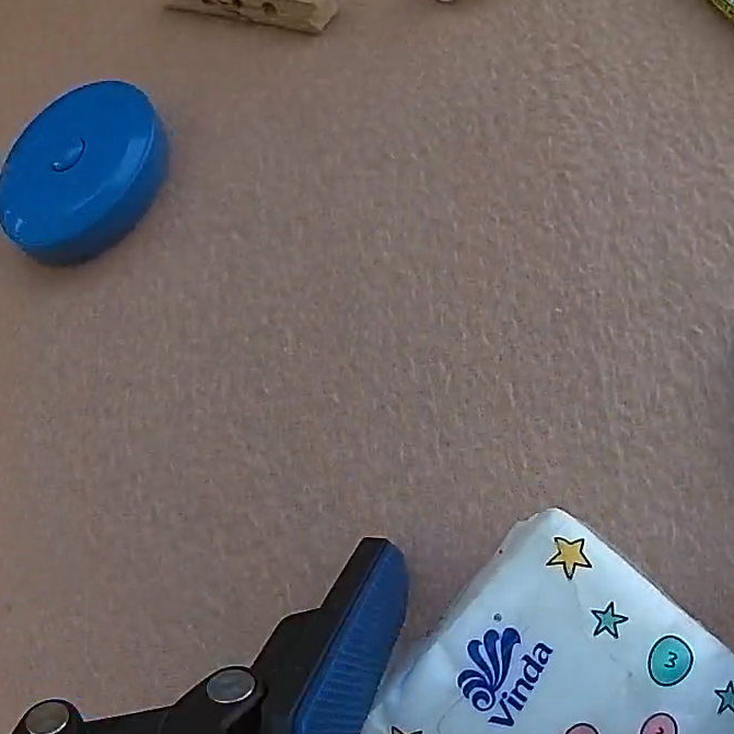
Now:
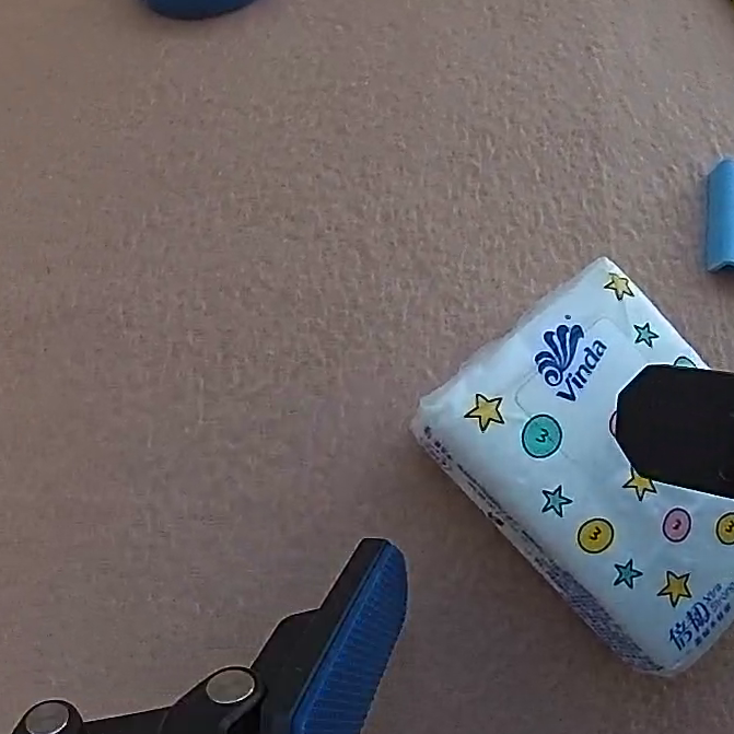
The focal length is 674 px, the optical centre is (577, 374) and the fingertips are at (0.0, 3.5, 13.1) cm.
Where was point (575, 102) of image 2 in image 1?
[551, 269]
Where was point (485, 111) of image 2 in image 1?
[431, 318]
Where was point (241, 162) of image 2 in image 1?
[157, 460]
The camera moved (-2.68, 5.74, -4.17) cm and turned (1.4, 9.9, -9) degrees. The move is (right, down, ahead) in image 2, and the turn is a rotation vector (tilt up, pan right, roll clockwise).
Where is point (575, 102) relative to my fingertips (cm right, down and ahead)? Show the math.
In image 1: (551, 269)
Lens distortion: too large to triangulate
Depth by eye ≈ 18.5 cm
Right of the camera ≈ 0.0 cm
Down from the camera ≈ -7.9 cm
From the fingertips = (right, down, depth) - fingertips = (0.0, -7.9, 18.5) - (0.0, 3.5, 13.1) = (0.0, -11.4, 5.4) cm
Is that point where the fingertips would close? no
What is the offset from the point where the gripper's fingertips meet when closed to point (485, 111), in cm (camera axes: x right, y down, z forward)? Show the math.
In image 1: (431, 318)
Lens distortion: too large to triangulate
Depth by eye ≈ 17.4 cm
Right of the camera ≈ -2.5 cm
Down from the camera ≈ -7.2 cm
From the fingertips = (right, down, depth) - fingertips = (-2.5, -7.2, 17.4) - (0.0, 3.5, 13.1) = (-2.5, -10.7, 4.3) cm
Is that point where the fingertips would close? no
